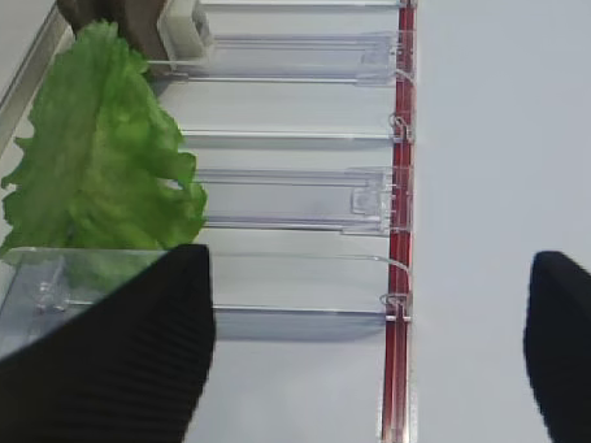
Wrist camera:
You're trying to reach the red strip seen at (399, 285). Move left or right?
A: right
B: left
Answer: A: right
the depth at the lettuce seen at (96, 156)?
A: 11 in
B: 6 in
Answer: A: 11 in
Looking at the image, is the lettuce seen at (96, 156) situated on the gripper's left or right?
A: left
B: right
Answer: A: left
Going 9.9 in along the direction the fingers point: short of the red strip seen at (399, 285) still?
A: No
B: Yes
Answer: A: No
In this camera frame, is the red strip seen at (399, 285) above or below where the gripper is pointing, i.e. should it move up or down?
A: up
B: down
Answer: B: down
